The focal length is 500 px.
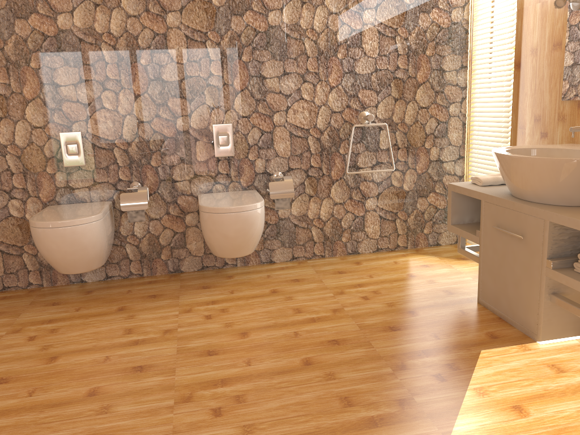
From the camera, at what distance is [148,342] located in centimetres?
230

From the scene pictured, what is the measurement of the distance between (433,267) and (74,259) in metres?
2.09

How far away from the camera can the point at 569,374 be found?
1.87 m

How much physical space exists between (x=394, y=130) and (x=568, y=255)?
1526 mm

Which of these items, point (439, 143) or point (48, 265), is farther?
point (439, 143)

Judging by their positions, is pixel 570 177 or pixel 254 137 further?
pixel 254 137

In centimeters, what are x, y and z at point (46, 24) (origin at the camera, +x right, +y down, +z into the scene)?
(-135, -107, 279)

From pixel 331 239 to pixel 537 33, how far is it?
5.53 feet

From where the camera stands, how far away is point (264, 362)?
2.07 metres

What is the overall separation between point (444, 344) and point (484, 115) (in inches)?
67.6

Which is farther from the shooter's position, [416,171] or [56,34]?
[416,171]

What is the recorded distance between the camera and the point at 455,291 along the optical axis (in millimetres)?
2719

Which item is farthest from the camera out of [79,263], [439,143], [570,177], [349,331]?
[439,143]

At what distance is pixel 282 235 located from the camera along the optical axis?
3.30 meters

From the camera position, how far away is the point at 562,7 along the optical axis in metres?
2.35

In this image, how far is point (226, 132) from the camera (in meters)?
3.09

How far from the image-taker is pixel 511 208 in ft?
7.28

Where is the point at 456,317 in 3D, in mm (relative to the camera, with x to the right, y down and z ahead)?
(798, 478, 2402)

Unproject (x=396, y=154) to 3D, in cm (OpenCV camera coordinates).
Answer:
(71, -42, 334)

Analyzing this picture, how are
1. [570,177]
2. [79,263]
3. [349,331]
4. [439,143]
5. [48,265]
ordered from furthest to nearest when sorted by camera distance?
[439,143], [48,265], [79,263], [349,331], [570,177]

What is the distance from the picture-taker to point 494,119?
3144 millimetres

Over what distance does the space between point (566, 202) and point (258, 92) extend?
5.97 ft

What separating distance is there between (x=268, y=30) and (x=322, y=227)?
1281 mm
